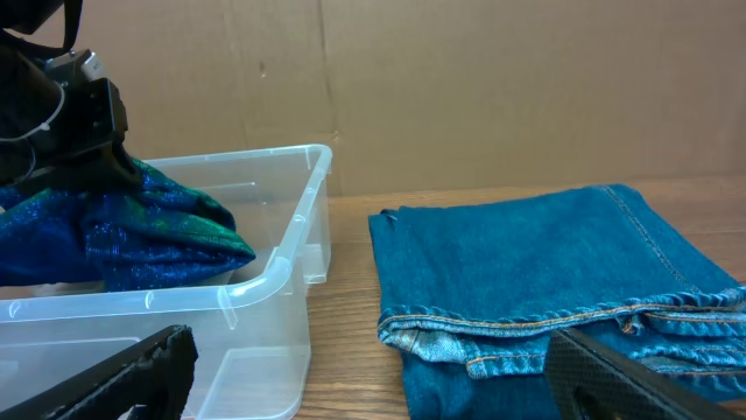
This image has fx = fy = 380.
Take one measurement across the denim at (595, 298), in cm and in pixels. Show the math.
Actual size ≈ 26.0 cm
Opposite edges: (379, 321), (738, 284)
Size in pixels = √((738 - 379)² + (321 - 284)²) = 361 px
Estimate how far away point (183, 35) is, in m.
0.563
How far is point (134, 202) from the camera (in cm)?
32.3
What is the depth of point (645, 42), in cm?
52.5
